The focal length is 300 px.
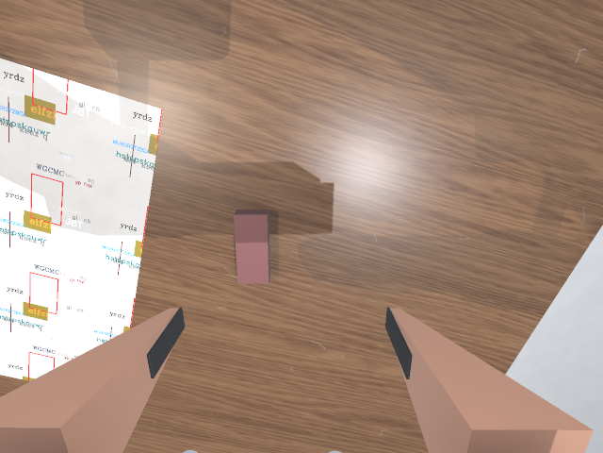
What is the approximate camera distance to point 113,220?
25.1 centimetres

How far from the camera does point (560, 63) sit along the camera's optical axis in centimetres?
21.4

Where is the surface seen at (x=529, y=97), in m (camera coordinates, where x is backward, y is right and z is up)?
(-0.222, 0.167, 0.094)

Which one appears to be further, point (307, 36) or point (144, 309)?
point (144, 309)

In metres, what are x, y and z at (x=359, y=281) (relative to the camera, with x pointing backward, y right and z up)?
(-0.271, 0.052, -0.049)

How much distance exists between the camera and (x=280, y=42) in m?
0.210

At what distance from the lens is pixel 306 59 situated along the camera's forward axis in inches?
8.39

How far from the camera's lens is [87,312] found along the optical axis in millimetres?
281

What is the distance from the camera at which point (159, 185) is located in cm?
24.2

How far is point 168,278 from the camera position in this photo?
270mm

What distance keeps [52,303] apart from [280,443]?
0.899ft

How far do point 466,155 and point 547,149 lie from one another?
62 mm

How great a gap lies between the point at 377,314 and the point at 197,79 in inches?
9.70

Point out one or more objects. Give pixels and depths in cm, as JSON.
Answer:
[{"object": "block", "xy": [252, 245], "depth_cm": 24.4}]

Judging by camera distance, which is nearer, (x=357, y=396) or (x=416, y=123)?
(x=416, y=123)

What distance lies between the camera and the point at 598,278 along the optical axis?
100.8 centimetres

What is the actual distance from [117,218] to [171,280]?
0.069 m

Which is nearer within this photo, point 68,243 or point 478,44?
point 478,44
